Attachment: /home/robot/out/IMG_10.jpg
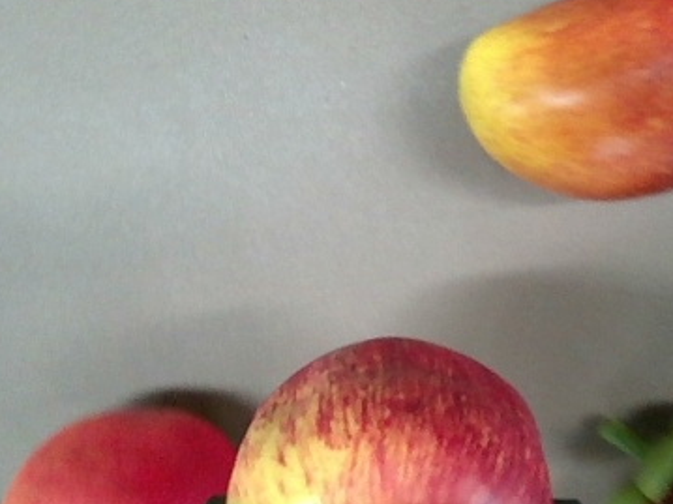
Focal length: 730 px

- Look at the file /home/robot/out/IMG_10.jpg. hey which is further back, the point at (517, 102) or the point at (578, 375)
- the point at (578, 375)
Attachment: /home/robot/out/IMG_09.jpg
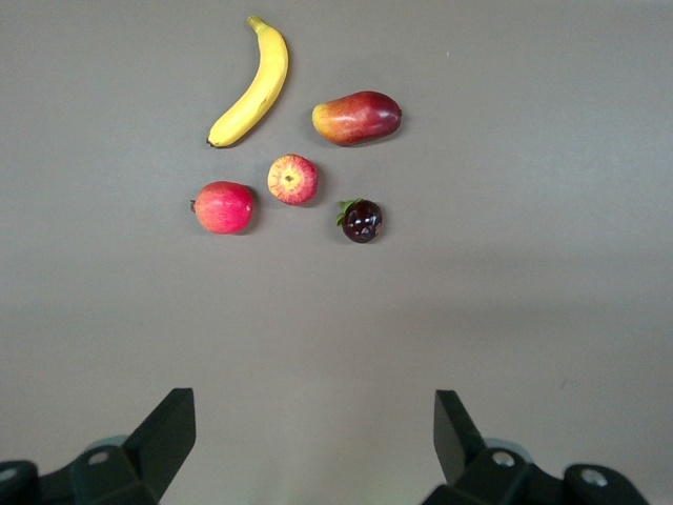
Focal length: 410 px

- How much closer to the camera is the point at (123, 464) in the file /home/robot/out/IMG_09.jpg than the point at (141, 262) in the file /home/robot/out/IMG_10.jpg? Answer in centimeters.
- 17.1 centimetres
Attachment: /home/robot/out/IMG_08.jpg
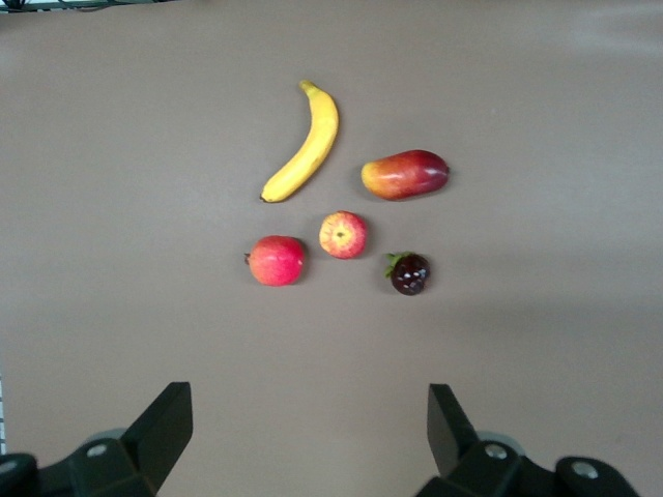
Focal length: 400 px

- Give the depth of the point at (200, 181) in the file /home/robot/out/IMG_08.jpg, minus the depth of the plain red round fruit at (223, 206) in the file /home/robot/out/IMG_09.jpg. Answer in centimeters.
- 8.7 centimetres
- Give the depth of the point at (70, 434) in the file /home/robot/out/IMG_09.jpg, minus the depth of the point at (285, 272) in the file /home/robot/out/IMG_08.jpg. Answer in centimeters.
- 10.9 centimetres
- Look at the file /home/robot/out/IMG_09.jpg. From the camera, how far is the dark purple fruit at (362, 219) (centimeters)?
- ~56.5 centimetres
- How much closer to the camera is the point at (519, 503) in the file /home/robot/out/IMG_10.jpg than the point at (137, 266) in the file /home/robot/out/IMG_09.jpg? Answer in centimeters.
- 51.2 centimetres
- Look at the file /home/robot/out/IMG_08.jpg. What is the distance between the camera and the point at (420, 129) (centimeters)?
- ~59.7 centimetres
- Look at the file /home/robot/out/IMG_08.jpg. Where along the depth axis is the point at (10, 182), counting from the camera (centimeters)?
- ~68.2 centimetres
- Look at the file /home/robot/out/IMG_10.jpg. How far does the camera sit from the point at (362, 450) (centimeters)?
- ~13.1 centimetres
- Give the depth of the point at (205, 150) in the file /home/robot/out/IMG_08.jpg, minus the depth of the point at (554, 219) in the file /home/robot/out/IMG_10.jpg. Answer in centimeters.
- 39.7 centimetres
